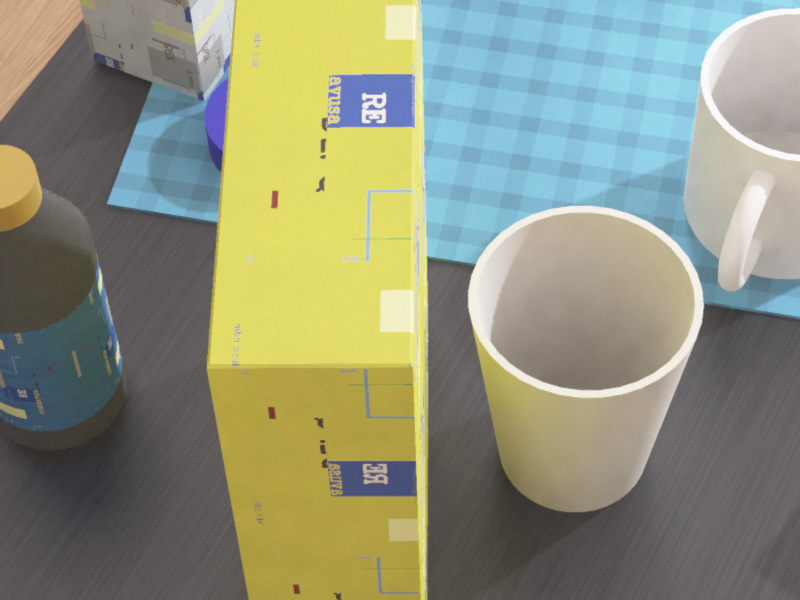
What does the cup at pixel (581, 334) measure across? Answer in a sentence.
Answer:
The estimated width of the cup at pixel (581, 334) is 0.081 m.
